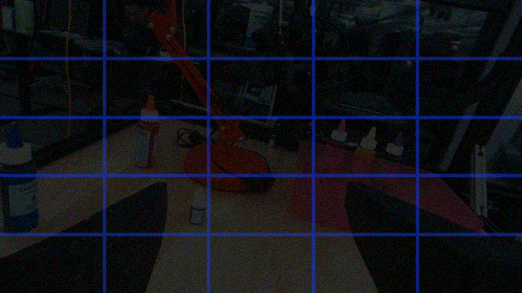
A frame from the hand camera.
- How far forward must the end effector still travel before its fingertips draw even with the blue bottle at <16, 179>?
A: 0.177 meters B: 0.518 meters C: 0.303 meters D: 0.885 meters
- A
